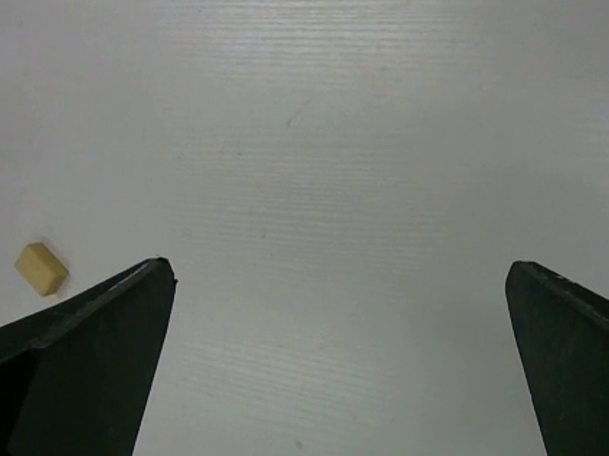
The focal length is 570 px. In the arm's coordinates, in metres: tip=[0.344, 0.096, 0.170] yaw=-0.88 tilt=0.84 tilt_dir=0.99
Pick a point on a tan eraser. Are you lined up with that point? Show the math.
Tan eraser: pixel (39, 266)
Spot straight below the gripper: (438, 212)
Offset right in the picture ≈ -0.271 m
Offset up in the picture ≈ -0.042 m
Picture right, in the arm's axes = (cos(yaw), sin(yaw)) = (cos(-0.88), sin(-0.88)) = (0.637, -0.771)
Picture up, in the arm's axes = (-sin(yaw), cos(yaw)) = (0.771, 0.637)
Move = offset right × picture right + offset up × picture up = -0.271 × (0.637, -0.771) + (-0.042) × (0.771, 0.637) = (-0.205, 0.182) m
Target = tip + move = (0.344, 0.096) + (-0.205, 0.182) = (0.139, 0.278) m
Length of the move = √((-0.205)² + 0.182²) = 0.274 m
Lined up (within 0.02 m)? 0.274 ≥ 0.02, so no
